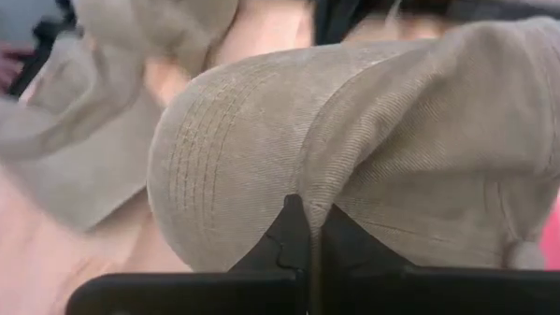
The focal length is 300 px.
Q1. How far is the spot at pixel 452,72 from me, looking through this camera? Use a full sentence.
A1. The spot at pixel 452,72 lies at roughly 0.121 m from the camera.

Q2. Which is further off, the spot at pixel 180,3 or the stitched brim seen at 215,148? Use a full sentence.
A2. Comparing how far the spot at pixel 180,3 and the stitched brim seen at 215,148 are from the camera, the farther is the spot at pixel 180,3.

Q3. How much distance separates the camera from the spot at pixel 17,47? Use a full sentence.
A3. The range from the camera to the spot at pixel 17,47 is 0.384 m.

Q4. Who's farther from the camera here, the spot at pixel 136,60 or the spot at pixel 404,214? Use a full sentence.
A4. Out of the spot at pixel 136,60 and the spot at pixel 404,214, the one further from the camera is the spot at pixel 136,60.

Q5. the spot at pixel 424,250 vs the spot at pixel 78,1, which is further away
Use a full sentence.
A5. Of the spot at pixel 424,250 and the spot at pixel 78,1, the camera is farther from the spot at pixel 78,1.

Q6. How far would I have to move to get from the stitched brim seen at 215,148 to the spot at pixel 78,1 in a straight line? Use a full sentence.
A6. Measured point to point, the stitched brim seen at 215,148 and the spot at pixel 78,1 are 0.389 m apart.

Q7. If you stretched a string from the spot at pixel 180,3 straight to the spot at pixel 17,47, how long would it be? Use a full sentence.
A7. In the real scene, the spot at pixel 180,3 and the spot at pixel 17,47 are separated by 0.221 m, point to point.

